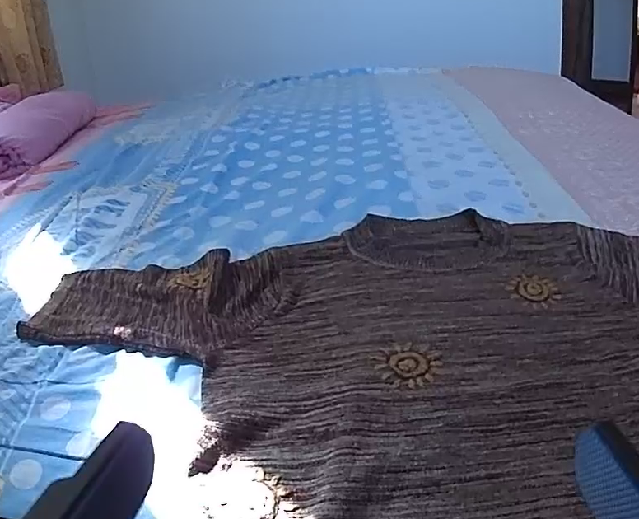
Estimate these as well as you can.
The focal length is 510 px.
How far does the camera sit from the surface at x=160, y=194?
Around 79.8 centimetres.
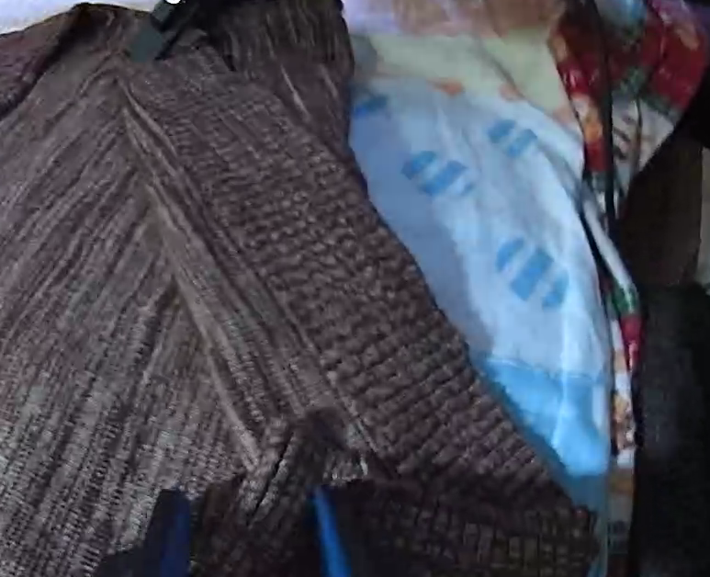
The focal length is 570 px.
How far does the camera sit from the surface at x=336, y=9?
Around 27.6 centimetres.
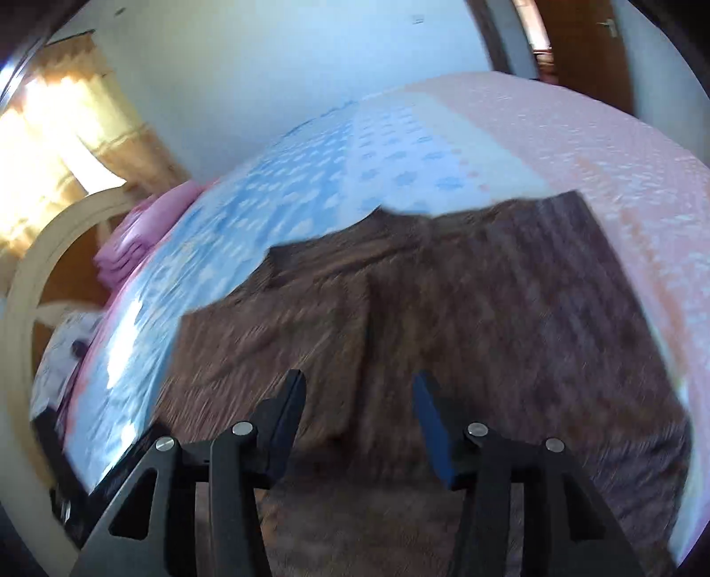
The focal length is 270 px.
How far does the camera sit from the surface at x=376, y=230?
Around 22.4 centimetres.
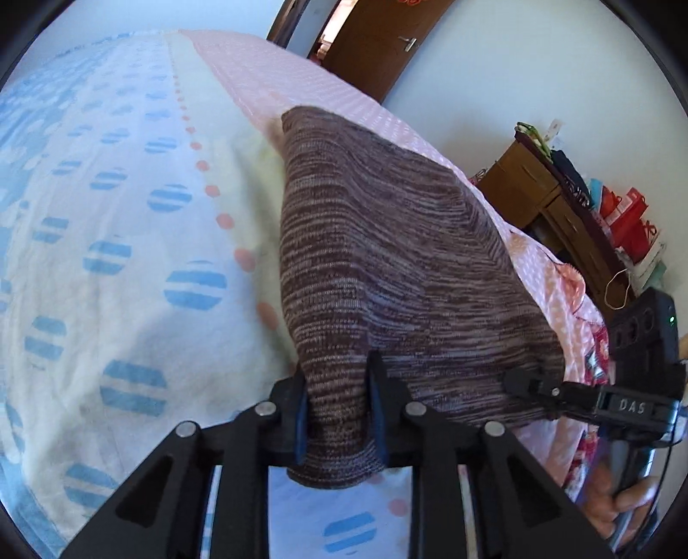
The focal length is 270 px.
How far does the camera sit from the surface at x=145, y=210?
Around 12.6 centimetres.
